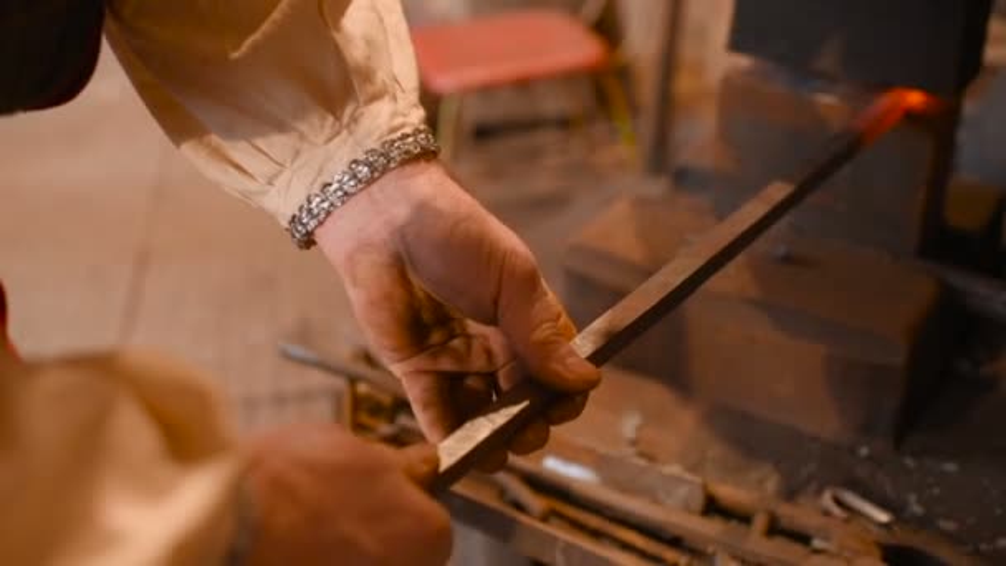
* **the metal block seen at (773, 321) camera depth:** 1.081 m
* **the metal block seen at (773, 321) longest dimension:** 0.234 m
